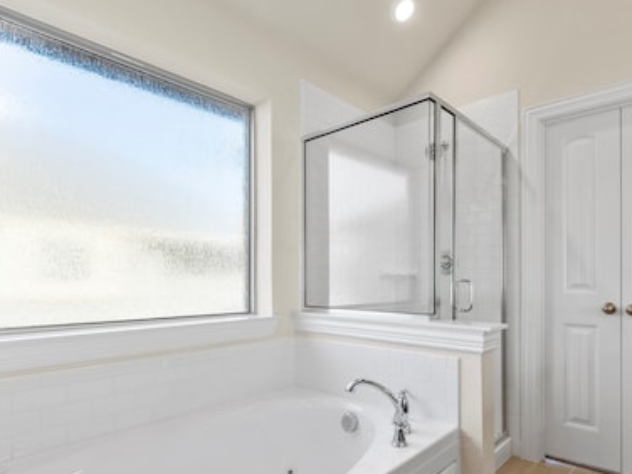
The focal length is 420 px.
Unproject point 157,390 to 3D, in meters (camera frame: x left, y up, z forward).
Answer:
(0.64, -0.65, 1.81)

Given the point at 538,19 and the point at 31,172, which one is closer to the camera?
the point at 31,172

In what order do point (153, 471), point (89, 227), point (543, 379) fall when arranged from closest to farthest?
point (153, 471) → point (89, 227) → point (543, 379)

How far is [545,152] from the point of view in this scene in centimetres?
234

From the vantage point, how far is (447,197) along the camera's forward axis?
2099 mm

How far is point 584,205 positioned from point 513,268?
1.69ft

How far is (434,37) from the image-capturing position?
276cm

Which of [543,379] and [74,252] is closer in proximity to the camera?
[74,252]

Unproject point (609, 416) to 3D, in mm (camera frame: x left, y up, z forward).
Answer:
(-1617, -985, 2002)

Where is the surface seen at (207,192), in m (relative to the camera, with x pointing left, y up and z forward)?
(0.51, 0.21, 2.23)

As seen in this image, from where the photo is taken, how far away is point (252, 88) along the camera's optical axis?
2285 mm

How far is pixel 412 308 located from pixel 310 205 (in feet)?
2.86

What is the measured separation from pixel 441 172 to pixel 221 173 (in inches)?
44.4

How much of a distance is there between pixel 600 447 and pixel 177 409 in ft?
7.25

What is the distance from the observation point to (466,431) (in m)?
1.52

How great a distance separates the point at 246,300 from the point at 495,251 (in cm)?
146

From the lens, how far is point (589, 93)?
2.14 metres

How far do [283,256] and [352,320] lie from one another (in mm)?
550

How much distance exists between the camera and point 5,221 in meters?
1.68

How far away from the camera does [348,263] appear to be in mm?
2346

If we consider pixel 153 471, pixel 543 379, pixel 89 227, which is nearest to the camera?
pixel 153 471

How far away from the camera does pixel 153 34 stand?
197cm

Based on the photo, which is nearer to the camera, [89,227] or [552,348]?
[89,227]
